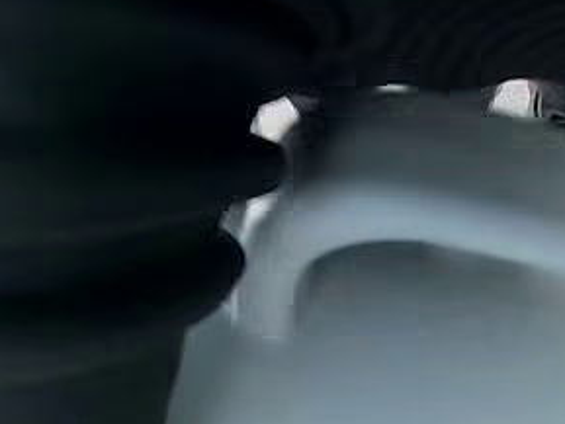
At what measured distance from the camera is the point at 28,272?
2.12 inches

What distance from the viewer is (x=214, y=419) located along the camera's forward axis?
0.294 ft

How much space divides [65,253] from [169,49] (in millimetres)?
18

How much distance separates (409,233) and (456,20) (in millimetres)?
22

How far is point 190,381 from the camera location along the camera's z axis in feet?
0.295

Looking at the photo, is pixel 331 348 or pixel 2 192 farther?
pixel 331 348

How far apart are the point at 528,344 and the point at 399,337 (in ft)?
0.068

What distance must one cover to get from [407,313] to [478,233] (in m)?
0.033

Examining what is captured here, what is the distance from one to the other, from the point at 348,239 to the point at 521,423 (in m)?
0.047

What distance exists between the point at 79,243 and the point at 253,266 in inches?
1.16

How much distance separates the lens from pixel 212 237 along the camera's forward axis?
6.6cm

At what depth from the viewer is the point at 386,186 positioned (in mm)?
62

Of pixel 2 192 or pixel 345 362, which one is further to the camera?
pixel 345 362

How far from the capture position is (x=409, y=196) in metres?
0.062

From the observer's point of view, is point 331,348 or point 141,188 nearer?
point 141,188

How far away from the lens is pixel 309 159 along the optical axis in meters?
0.065

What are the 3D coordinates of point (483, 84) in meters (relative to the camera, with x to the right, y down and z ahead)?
(0.024, -0.015, 0.074)

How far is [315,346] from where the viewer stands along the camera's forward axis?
90mm

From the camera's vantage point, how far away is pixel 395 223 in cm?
6.3

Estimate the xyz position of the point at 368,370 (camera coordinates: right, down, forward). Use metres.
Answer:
(0.012, 0.023, 0.089)

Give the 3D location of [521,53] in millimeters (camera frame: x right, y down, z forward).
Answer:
(26, -17, 69)
